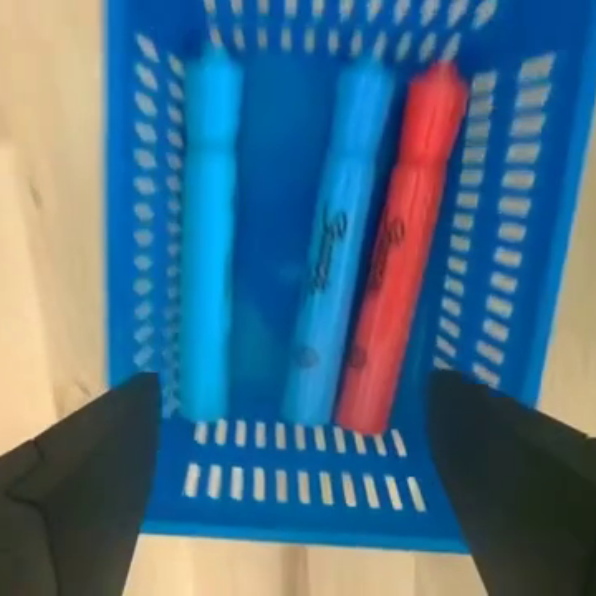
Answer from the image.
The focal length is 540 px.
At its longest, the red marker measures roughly 12.2 cm.
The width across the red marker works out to 1.7 cm.
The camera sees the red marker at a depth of 17.1 cm.
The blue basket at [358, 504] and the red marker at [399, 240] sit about 8.3 cm from each other.
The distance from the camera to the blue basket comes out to 16.4 cm.
